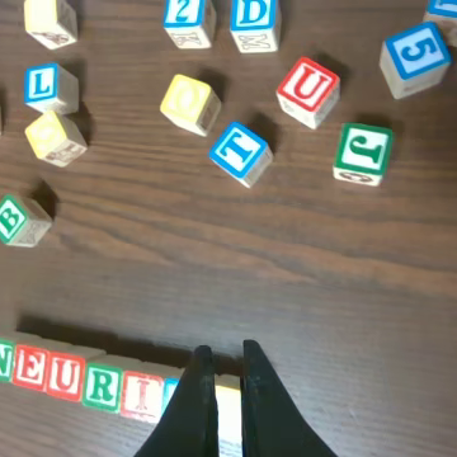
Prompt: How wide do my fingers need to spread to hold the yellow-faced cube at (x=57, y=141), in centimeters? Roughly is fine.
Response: around 4 centimeters

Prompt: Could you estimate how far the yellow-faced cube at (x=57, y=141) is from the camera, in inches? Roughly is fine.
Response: around 13 inches

